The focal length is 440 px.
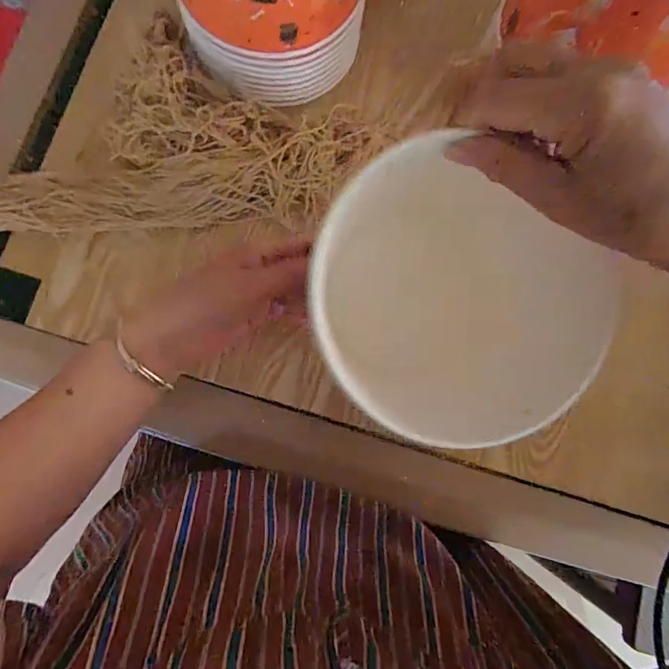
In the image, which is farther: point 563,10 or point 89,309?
point 89,309

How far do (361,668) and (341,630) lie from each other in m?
0.027

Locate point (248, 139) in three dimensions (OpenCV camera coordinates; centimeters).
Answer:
(-7.5, -17.2, 38.6)

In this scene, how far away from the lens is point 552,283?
266mm

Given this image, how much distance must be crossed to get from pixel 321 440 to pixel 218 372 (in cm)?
11.4

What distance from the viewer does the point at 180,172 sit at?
384 mm

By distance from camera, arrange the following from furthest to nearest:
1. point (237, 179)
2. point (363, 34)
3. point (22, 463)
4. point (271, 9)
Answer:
point (363, 34), point (237, 179), point (271, 9), point (22, 463)

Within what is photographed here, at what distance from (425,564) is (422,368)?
0.479ft

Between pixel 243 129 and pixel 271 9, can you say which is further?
pixel 243 129

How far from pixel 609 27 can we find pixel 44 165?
45.7cm

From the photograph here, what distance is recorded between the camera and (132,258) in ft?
1.319

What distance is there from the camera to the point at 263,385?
396mm

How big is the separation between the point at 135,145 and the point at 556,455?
1.495 feet

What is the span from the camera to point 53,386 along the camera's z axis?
0.997 feet

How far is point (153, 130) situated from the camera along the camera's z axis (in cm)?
37.9

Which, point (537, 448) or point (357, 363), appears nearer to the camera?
point (357, 363)

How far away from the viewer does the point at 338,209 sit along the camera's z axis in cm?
22.1

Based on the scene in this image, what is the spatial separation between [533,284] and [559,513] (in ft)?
0.815

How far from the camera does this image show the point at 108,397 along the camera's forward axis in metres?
0.322

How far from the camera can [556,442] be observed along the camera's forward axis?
387mm

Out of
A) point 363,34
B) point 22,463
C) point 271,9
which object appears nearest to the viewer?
point 22,463

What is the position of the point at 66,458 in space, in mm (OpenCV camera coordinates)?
(-181, 83, 300)

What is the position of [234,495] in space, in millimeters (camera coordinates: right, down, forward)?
(-80, 129, 357)
